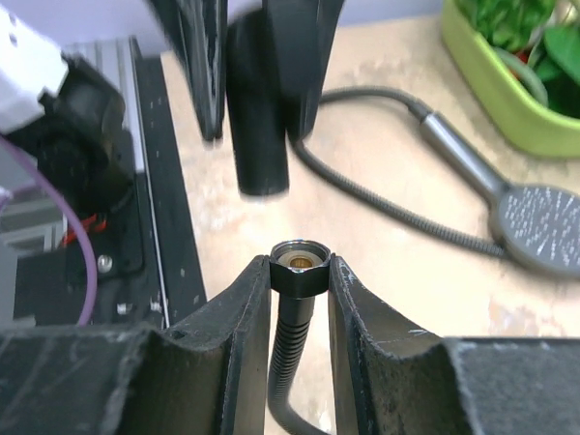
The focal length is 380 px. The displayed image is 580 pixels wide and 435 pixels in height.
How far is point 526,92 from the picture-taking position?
1.400ft

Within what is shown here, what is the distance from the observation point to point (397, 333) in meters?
0.07

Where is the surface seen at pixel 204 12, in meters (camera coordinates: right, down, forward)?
(-0.023, -0.056, 0.105)

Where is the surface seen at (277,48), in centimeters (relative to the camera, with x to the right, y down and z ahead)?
(-0.3, -4.3, 9.8)

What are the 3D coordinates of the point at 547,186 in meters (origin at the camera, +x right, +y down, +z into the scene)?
(0.287, -0.035, 0.410)

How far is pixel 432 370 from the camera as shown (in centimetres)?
3.8

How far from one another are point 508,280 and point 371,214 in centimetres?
15.5

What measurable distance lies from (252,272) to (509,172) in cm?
44.2

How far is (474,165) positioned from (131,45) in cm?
51.2

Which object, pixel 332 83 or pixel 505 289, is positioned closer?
pixel 505 289

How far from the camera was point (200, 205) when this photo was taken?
1.389 feet

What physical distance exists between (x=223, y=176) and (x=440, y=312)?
275 mm

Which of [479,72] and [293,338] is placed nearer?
[293,338]

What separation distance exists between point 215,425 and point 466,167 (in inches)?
17.29

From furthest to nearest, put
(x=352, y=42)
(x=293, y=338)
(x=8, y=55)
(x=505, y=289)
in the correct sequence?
(x=352, y=42)
(x=505, y=289)
(x=8, y=55)
(x=293, y=338)

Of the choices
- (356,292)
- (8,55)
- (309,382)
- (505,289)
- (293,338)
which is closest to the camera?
(356,292)

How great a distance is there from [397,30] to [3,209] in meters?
0.60

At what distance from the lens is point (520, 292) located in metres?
0.37

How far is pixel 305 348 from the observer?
34.1cm

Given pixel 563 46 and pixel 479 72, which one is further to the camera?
pixel 479 72

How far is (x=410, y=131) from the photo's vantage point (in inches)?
19.25

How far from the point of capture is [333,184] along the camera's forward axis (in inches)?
17.26

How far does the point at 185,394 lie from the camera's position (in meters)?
0.05
